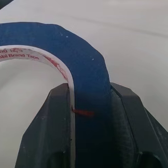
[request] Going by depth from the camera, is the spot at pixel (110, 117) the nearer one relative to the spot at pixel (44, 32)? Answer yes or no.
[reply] Yes
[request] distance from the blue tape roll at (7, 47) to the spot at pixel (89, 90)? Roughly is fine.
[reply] Approx. 5 cm
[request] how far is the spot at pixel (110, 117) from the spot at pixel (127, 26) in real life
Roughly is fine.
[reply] Approx. 15 cm
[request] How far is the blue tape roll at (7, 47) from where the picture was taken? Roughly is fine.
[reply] Approx. 11 cm
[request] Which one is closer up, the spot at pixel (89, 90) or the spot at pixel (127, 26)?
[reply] The spot at pixel (89, 90)
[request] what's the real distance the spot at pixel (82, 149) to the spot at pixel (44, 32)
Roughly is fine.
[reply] Approx. 7 cm
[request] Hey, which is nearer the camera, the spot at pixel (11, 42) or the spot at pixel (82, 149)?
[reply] The spot at pixel (82, 149)
